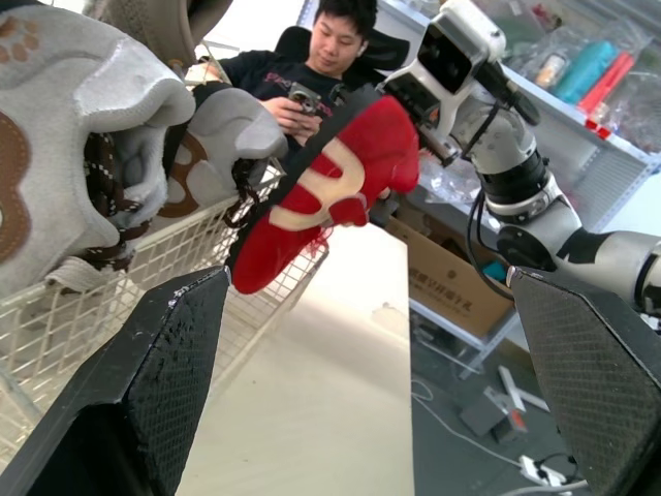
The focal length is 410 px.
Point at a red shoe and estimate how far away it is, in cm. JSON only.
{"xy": [366, 155], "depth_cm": 23.3}
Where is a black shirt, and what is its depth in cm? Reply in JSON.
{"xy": [262, 72], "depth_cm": 119.5}
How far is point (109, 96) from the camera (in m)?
0.138
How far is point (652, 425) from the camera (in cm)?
5.8
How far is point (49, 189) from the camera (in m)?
0.135
